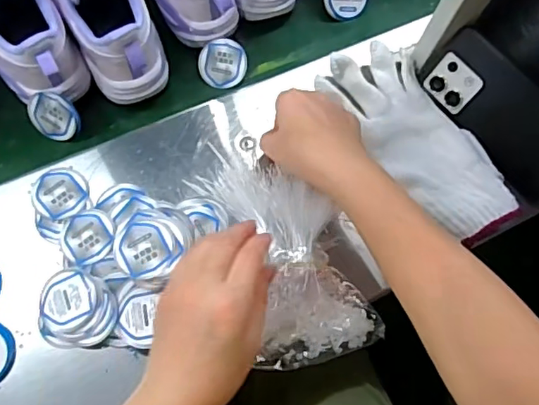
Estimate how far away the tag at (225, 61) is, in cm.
55.1
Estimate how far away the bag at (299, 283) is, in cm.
45.3
